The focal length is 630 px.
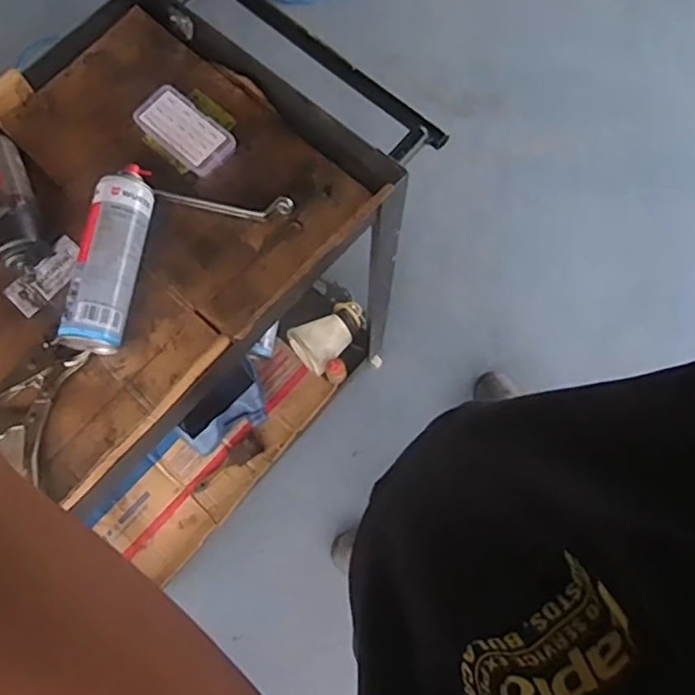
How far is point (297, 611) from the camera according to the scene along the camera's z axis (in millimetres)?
1406

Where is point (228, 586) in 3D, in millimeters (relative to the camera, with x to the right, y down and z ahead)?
(-258, 518, 1367)

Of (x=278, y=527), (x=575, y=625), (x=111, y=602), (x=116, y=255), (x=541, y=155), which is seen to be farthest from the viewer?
(x=541, y=155)

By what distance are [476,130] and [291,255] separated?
1.06 m

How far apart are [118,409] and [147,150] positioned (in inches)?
13.30

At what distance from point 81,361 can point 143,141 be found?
29.5cm

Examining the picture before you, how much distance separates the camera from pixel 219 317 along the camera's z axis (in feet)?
2.39

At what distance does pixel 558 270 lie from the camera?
1.53 metres

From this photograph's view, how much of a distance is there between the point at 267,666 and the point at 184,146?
1.11m

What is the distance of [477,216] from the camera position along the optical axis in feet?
5.20

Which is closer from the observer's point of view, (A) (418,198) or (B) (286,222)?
(B) (286,222)

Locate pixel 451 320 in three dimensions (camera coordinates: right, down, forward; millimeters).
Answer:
(265, -69, 1600)

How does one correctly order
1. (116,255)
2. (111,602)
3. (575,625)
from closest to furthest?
(111,602), (575,625), (116,255)

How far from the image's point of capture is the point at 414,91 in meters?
1.68

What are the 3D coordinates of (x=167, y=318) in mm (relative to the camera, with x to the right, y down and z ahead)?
(-210, -33, 728)

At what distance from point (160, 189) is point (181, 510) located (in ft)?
2.84

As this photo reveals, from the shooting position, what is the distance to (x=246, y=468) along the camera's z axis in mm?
1413

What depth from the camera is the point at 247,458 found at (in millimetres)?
1421

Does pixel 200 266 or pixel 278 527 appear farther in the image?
pixel 278 527

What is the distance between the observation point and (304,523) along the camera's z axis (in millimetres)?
1444

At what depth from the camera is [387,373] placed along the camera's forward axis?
1.58 m

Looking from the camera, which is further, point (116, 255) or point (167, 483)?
point (167, 483)

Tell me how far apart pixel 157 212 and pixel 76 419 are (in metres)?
0.26
